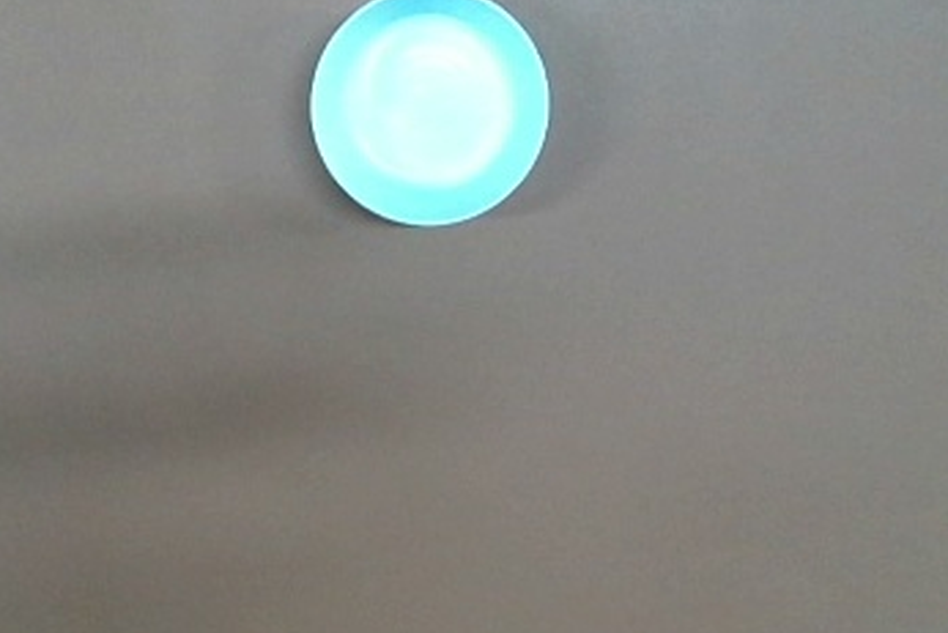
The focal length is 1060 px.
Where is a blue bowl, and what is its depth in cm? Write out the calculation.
Pixel: (428, 102)
Opposite edges: (310, 105), (549, 105)
Span in the image = 549 − 310 = 239 px
Physical span ≈ 12.4 cm
Distance = focal length × physical span / span in the image = 1060 × 12.4 / 239 = 55.0 cm
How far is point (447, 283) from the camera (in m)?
0.59
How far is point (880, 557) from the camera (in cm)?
61.8
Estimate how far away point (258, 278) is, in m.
0.60
